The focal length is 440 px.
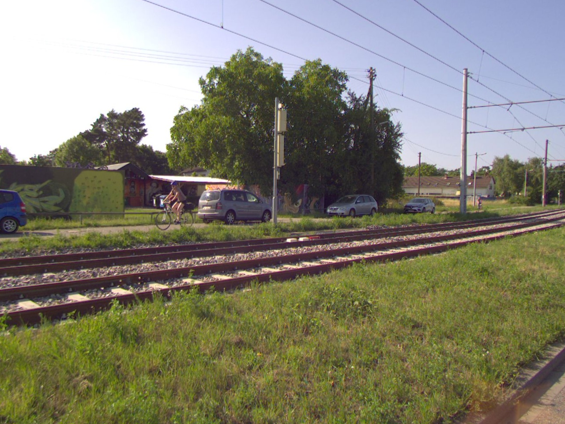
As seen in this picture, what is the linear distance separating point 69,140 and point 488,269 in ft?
215

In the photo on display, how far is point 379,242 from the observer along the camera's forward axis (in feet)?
44.8

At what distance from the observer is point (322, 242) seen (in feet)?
43.8

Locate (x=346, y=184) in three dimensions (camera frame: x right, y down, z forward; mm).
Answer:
(4985, -2059, 35451)

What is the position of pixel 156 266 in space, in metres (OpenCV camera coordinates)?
(-2.36, 0.98, 8.02)

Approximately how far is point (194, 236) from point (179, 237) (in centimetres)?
55

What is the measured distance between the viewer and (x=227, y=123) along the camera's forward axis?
104 feet

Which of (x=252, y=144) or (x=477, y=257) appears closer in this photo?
(x=477, y=257)

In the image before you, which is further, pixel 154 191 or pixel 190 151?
pixel 154 191

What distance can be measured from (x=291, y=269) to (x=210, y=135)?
26.3 metres

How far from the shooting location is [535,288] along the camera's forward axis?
6810 millimetres

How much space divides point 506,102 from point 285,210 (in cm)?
1721

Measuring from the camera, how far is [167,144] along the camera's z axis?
37.5 metres

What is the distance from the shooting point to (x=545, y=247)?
400 inches

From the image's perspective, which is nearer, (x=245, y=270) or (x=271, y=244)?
(x=245, y=270)

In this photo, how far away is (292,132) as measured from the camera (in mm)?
35418

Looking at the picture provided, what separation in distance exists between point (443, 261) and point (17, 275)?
729 centimetres

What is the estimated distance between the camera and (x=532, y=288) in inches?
268

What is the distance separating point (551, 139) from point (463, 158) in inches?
2013

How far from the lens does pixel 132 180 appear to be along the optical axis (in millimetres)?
50503

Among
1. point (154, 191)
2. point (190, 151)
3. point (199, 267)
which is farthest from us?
point (154, 191)

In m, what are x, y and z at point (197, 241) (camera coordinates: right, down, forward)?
(-2.48, 0.82, 12.55)

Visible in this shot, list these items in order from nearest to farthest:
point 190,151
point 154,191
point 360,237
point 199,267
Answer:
point 199,267, point 360,237, point 190,151, point 154,191
